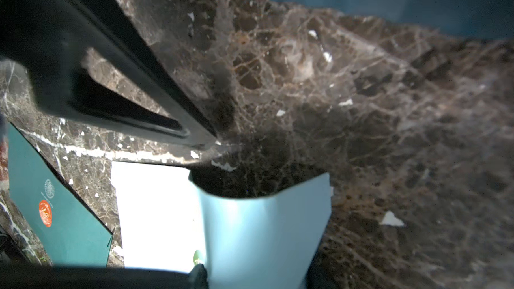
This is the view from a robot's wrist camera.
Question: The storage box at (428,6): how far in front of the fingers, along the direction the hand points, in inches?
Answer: 0.8 in

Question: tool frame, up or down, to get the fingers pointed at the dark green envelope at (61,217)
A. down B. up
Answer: A. down

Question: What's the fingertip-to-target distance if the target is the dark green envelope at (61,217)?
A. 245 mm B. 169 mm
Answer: A. 245 mm

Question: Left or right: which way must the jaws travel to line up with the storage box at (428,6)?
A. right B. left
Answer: A. right

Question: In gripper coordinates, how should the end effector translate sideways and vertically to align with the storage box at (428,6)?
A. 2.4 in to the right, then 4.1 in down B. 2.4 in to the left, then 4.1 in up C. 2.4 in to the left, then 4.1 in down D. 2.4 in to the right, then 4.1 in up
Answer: D. 2.4 in to the right, then 4.1 in up

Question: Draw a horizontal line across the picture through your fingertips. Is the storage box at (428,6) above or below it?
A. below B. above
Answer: B. above

